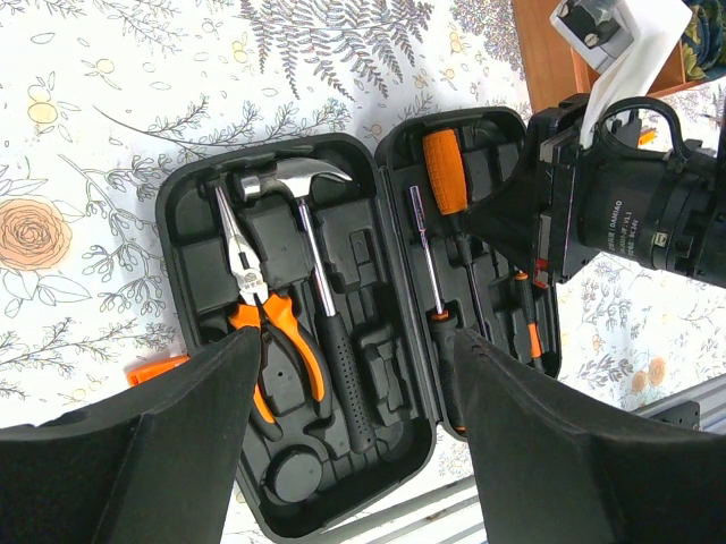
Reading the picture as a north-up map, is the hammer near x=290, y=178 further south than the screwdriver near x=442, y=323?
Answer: no
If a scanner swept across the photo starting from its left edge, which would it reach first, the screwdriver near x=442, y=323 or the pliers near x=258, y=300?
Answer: the pliers
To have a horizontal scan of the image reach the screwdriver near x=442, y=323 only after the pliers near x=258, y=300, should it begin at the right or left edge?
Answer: left
